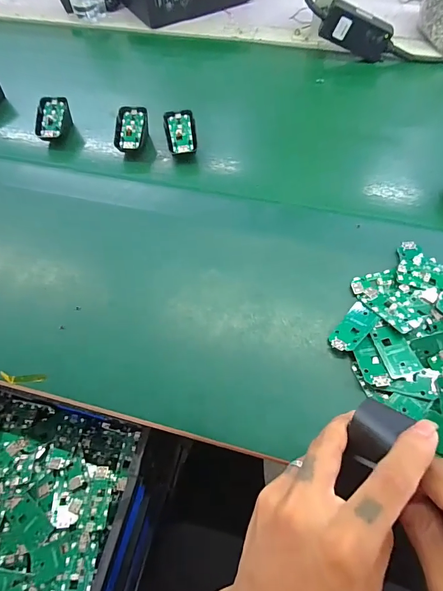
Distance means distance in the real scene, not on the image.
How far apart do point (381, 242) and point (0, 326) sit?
45.1 cm

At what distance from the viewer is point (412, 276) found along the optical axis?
386 millimetres

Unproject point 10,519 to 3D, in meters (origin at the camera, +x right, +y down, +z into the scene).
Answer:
(-0.238, 0.252, 0.393)

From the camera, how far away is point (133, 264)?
16.90 inches

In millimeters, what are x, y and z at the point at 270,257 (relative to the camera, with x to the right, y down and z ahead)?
(59, -46, 420)

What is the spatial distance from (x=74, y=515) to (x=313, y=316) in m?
0.348

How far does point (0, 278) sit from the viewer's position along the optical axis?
41.8 cm

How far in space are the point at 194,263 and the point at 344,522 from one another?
0.312 m

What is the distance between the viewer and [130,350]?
389mm

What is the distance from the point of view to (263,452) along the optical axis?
33.3 cm

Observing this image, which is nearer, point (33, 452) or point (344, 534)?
point (344, 534)

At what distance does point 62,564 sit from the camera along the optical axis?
1.194 feet

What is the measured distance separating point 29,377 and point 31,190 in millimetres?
271

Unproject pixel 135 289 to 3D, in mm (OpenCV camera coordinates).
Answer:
(-103, -7, 416)

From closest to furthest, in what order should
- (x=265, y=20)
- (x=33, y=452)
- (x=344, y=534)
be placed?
1. (x=344, y=534)
2. (x=33, y=452)
3. (x=265, y=20)

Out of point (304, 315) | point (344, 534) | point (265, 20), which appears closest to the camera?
point (344, 534)

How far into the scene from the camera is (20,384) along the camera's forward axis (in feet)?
1.180

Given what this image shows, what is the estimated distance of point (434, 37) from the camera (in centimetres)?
61.5

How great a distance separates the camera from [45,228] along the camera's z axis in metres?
0.450

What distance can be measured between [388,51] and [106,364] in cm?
70.0

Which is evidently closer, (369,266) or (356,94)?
(369,266)

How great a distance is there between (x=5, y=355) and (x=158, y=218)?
236 mm

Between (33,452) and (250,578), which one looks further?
(33,452)
